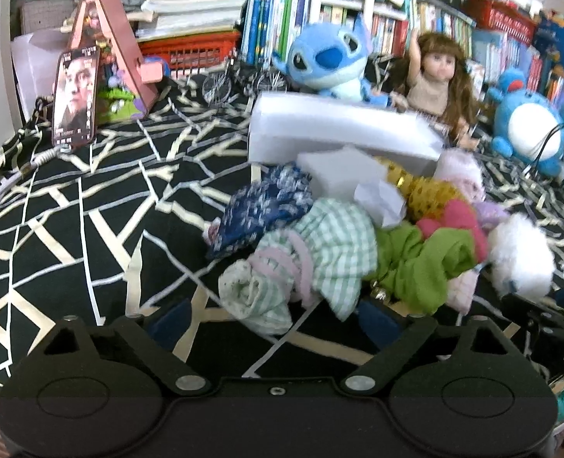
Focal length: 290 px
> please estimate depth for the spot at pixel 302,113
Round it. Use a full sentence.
From the lens, the spot at pixel 302,113 is about 18 inches away.
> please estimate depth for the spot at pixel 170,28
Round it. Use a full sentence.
From the lens, the spot at pixel 170,28 is about 17 inches away.
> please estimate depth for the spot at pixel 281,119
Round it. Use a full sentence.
From the lens, the spot at pixel 281,119 is about 17 inches away.
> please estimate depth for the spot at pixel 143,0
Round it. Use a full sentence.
From the lens, the spot at pixel 143,0 is about 17 inches away.
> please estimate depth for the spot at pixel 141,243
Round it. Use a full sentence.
From the lens, the spot at pixel 141,243 is about 8 inches away.
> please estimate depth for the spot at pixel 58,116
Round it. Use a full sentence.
From the lens, the spot at pixel 58,116 is about 13 inches away.
